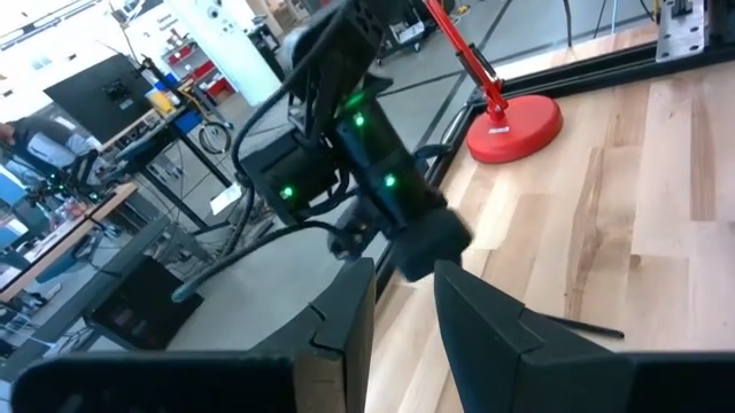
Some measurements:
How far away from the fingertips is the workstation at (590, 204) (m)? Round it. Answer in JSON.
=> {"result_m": 0.40}
